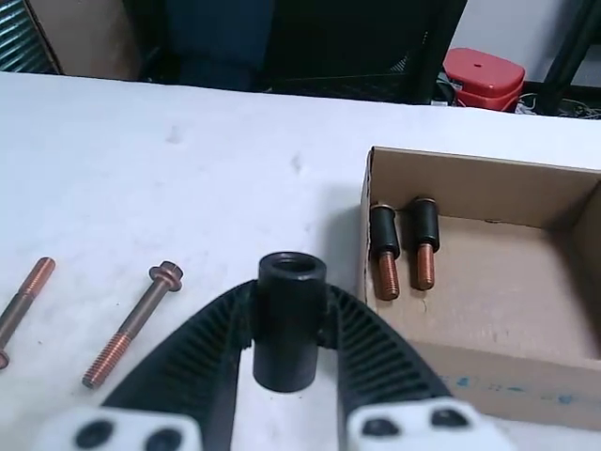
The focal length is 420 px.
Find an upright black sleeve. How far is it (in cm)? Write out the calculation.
Position in the image: (290, 324)
Edges: (251, 323), (336, 320)
Size in the image = √((336 − 251)² + (323 − 320)²) = 85 px
Physical size ≈ 2.4 cm
Distance from the camera = focal length × physical size ÷ size in the image = 420 × 2.4 ÷ 85 = 11.9 cm
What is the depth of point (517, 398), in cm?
20.1
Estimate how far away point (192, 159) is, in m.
0.359
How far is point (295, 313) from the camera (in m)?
0.116
